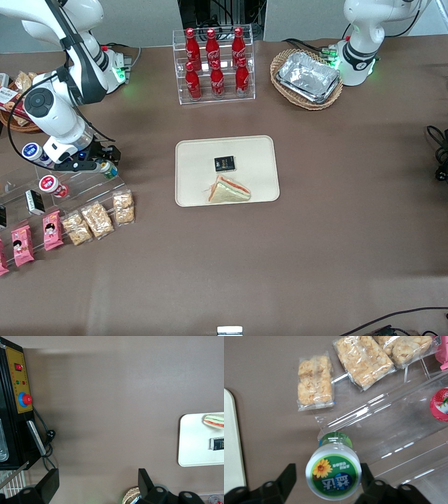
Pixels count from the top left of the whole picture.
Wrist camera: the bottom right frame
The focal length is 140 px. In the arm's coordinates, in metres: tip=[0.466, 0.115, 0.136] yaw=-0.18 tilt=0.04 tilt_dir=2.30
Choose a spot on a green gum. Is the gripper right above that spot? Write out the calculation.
Green gum: at (333, 471)
Spot straight below the gripper: (329, 466)
Gap right in the image ≈ 0.007 m
Gap up in the image ≈ 0.005 m (measured parallel to the ground, though from here the point appears below the landing spot)
Image right, in the arm's axes = (cos(yaw), sin(yaw)) = (cos(-0.18), sin(-0.18)) = (0.984, -0.179)
Image up, in the arm's axes = (-sin(yaw), cos(yaw)) = (0.179, 0.984)
Move = gap right × image right + gap up × image up = 0.007 × (0.984, -0.179) + 0.005 × (0.179, 0.984) = (0.008, 0.004) m
New position = tip + move = (0.466, 0.115) + (0.008, 0.004) = (0.474, 0.119) m
Length of the move = √(0.008² + 0.004²) = 0.009 m
Lined up (within 0.02 m)? 0.009 < 0.02, so yes
